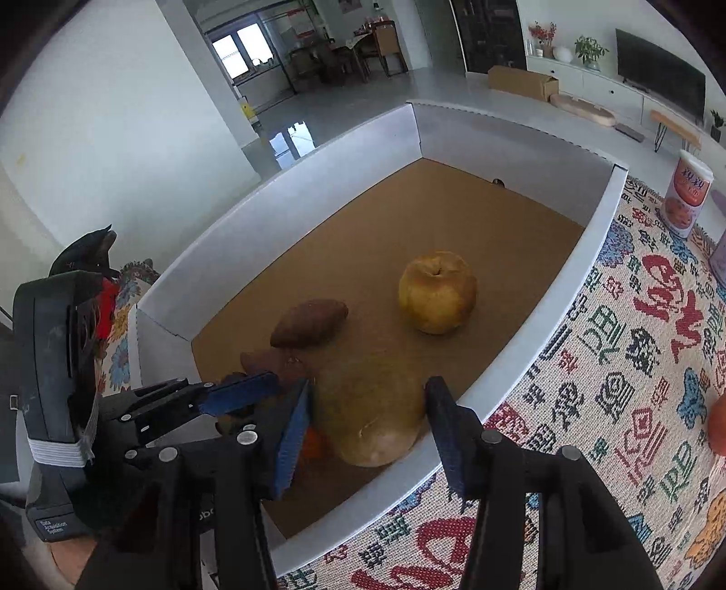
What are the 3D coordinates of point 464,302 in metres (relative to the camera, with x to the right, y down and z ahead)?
(0.071, -0.007, 0.196)

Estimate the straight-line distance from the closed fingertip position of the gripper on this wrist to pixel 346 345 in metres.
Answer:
0.12

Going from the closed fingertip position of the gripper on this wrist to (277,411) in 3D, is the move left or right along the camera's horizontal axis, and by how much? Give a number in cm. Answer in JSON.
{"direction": "left", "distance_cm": 3.1}

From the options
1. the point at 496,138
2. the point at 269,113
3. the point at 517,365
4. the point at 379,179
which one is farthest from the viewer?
the point at 269,113

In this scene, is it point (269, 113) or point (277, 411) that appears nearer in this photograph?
point (277, 411)

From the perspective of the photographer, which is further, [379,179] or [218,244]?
[379,179]

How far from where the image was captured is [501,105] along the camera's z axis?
5.169 ft

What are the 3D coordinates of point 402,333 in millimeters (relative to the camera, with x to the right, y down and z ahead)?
(31, 18, 241)

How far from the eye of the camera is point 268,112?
3.24 metres

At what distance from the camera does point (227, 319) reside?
1.036 ft

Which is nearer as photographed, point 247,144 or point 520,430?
point 520,430

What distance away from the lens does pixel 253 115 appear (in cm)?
268.9

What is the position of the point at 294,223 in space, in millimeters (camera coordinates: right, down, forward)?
(-91, -111, 331)

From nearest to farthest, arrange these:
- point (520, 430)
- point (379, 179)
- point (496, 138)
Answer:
1. point (520, 430)
2. point (496, 138)
3. point (379, 179)

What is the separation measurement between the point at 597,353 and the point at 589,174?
178 millimetres

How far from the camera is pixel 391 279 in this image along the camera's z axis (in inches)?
10.86

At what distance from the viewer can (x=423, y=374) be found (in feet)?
0.71

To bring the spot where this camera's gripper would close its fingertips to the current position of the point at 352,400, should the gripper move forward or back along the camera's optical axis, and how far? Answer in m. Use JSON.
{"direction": "back", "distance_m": 0.037}

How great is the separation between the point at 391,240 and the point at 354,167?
0.12 metres

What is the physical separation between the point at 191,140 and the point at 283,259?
1650 millimetres

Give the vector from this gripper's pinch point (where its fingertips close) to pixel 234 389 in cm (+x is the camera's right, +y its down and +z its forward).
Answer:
(-8.8, 1.4, 3.5)

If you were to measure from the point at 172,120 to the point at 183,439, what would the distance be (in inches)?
72.17

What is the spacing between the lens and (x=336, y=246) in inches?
12.77

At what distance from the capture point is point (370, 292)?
274mm

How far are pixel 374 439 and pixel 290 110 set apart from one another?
4.05m

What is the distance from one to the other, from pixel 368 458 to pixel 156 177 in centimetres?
196.3

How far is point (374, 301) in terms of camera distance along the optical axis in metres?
0.27
